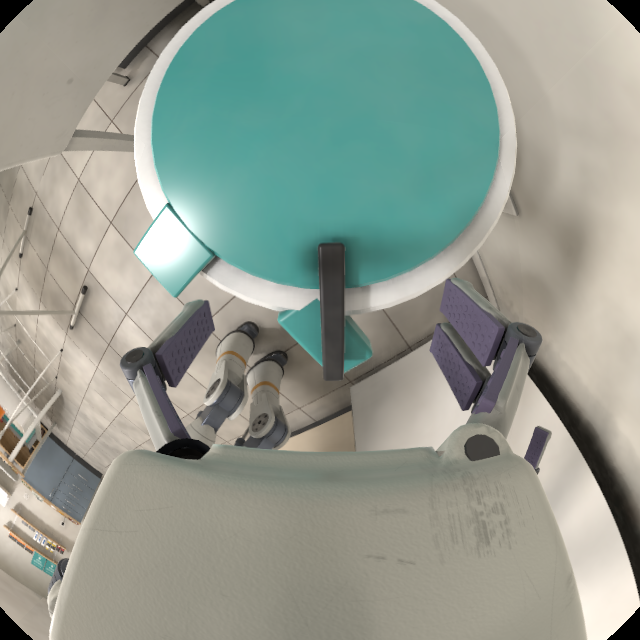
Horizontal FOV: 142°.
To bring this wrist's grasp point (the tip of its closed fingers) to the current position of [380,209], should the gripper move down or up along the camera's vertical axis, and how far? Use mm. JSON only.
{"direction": "up", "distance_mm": 73}

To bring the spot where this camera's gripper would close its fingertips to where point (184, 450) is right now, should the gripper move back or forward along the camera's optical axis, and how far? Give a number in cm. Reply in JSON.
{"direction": "back", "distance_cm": 8.1}

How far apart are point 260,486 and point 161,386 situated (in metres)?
0.07

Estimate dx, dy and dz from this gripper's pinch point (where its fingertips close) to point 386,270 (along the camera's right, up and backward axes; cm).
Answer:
(4.7, 3.4, -5.6)

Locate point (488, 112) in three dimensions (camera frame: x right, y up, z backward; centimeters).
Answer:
(12.4, 15.3, -11.8)

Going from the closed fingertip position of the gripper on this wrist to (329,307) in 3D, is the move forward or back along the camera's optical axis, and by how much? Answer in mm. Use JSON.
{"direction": "forward", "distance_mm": 54}

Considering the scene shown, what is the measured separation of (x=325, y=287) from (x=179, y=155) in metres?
0.15

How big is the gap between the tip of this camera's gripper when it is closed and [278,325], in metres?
0.86

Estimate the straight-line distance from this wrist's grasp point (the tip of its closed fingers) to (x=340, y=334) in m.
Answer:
0.07

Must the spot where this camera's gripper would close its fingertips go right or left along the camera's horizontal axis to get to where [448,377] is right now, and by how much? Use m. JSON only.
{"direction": "right", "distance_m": 0.060}

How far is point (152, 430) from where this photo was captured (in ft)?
0.20

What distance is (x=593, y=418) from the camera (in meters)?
0.36

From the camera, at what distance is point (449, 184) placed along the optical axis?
0.496ft

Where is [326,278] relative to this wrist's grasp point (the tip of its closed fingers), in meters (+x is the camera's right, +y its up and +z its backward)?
(0.002, 0.026, -0.043)

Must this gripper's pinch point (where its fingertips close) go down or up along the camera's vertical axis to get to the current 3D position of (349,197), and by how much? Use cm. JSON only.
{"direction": "up", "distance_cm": 8.0}

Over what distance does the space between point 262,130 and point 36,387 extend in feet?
10.52

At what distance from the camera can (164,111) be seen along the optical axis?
122 millimetres

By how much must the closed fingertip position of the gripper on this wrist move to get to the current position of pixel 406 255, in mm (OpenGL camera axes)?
(61, 45, -49)

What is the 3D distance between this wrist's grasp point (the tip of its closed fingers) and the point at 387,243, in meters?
0.08

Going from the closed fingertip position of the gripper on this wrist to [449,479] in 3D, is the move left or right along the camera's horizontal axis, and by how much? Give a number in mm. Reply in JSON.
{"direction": "right", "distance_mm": 18}
